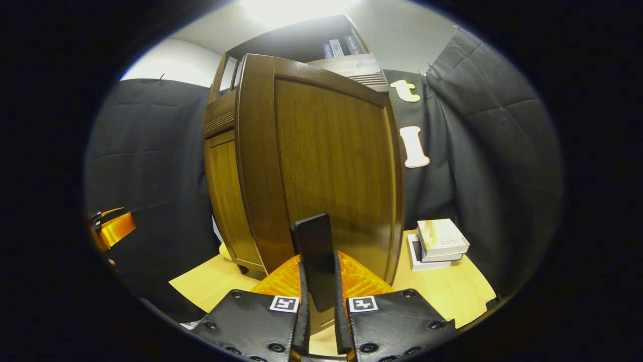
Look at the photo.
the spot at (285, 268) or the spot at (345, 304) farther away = the spot at (285, 268)
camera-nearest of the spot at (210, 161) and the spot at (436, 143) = the spot at (210, 161)
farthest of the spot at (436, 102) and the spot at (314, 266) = the spot at (436, 102)
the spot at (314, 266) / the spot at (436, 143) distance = 47.4 inches
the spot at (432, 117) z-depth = 35.8 inches
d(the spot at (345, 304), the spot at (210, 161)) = 20.7 inches
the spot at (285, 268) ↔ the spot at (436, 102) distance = 56.2 inches
